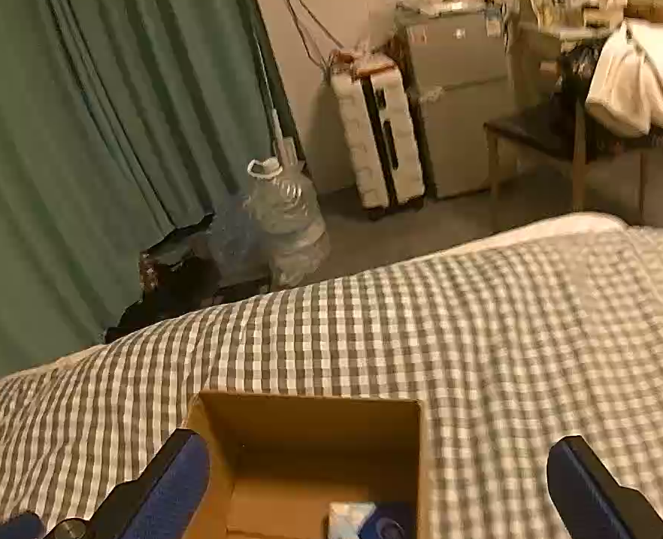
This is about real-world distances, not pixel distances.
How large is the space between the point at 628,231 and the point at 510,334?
0.941 ft

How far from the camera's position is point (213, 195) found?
7.722 ft

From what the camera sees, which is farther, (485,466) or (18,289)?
(18,289)

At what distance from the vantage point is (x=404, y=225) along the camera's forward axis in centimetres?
194.6

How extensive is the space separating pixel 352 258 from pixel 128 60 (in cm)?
146.1

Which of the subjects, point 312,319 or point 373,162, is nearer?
point 312,319

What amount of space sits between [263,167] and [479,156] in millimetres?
944

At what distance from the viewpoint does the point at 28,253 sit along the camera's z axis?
1.39m

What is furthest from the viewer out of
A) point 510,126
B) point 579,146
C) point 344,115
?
point 344,115

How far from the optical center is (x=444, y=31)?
1.63m

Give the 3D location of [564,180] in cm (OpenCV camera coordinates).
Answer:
(104.8, -42.7, 189.4)

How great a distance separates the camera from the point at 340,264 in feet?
6.04

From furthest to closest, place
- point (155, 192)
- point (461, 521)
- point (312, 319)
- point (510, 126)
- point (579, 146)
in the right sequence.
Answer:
point (155, 192) → point (510, 126) → point (579, 146) → point (312, 319) → point (461, 521)

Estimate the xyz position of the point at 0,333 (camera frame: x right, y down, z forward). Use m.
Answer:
(-1.051, 0.172, 1.177)

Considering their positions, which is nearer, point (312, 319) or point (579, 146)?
point (312, 319)

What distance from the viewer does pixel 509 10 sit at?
1.82 metres

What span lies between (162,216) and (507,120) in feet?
5.80

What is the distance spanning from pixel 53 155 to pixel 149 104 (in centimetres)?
61.8

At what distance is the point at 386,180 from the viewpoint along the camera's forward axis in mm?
1947

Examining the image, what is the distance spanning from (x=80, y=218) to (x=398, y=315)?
1.70 meters

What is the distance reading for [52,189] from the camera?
1586mm

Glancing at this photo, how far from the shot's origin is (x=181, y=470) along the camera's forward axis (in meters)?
0.10

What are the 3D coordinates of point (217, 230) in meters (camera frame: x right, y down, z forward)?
(-0.514, -0.180, 2.046)
